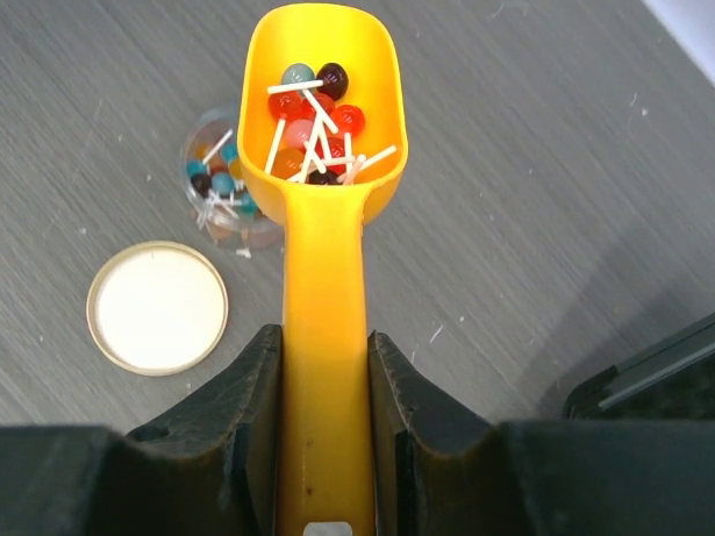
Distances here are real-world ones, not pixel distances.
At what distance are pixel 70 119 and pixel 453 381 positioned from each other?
0.33 metres

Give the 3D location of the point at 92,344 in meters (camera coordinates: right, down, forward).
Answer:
(-0.166, 0.048, 0.306)

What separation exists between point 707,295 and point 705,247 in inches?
1.90

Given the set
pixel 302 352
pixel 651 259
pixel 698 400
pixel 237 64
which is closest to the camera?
pixel 302 352

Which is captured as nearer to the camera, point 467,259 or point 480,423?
point 480,423

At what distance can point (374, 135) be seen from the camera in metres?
0.20

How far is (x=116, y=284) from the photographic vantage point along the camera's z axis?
315 mm

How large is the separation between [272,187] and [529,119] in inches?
14.66

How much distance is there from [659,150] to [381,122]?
16.58 inches

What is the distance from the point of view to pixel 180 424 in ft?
0.24

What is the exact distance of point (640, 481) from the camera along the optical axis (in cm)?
3.2

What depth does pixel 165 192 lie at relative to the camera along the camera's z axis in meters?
0.34

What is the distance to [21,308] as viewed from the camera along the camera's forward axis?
0.980 feet

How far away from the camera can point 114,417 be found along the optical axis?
11.78 inches

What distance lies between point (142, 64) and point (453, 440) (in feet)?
1.25

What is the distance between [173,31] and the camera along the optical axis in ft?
1.23

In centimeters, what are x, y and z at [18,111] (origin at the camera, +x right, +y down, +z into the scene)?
(-22.8, -10.5, 32.7)

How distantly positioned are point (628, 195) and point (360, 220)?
41.1cm

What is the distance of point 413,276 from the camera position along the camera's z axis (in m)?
0.39

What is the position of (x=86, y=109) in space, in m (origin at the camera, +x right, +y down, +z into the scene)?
(-0.188, -0.110, 0.341)

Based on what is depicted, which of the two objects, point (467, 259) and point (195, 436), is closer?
point (195, 436)

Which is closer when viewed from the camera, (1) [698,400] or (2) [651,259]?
(1) [698,400]

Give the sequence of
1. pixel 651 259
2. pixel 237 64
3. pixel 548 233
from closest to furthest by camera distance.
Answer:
pixel 237 64, pixel 548 233, pixel 651 259
